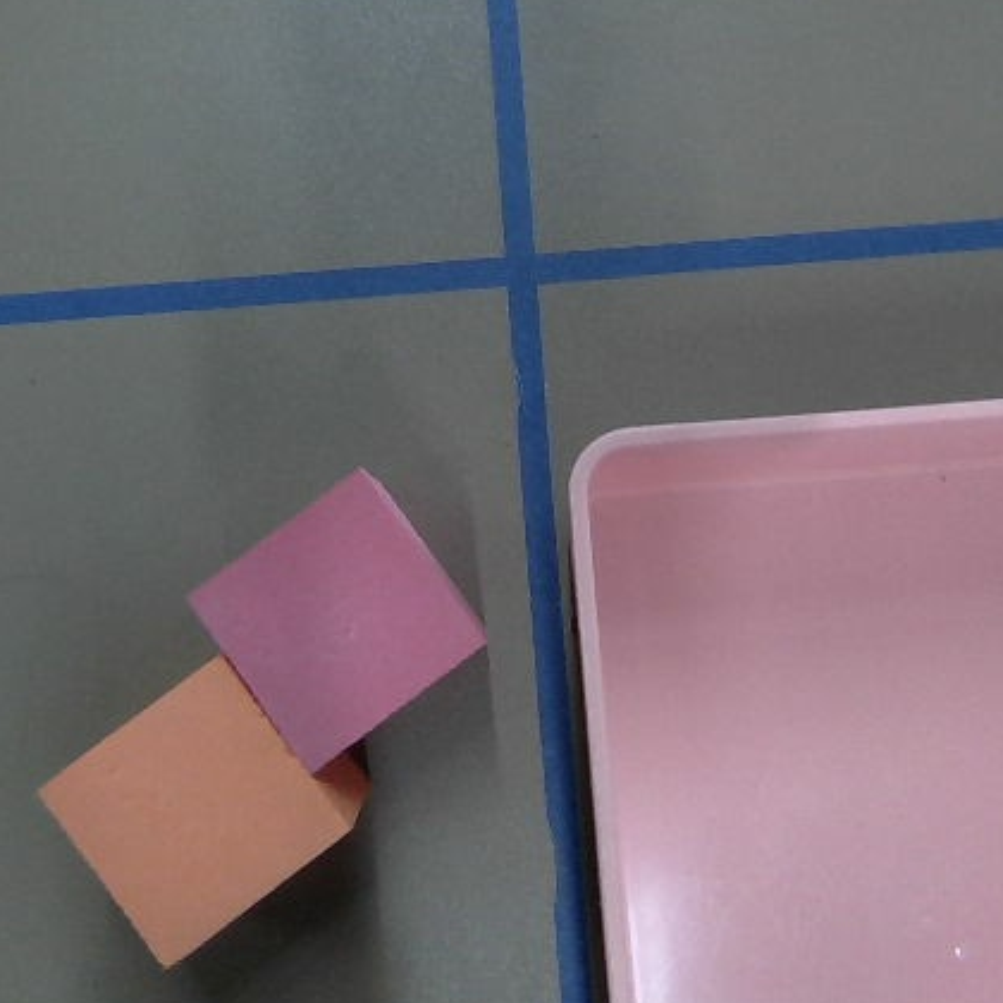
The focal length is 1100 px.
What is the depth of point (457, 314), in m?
0.366
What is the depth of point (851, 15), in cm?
37.2
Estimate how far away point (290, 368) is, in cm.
36.6
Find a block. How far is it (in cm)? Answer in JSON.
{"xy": [340, 617], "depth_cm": 28.8}
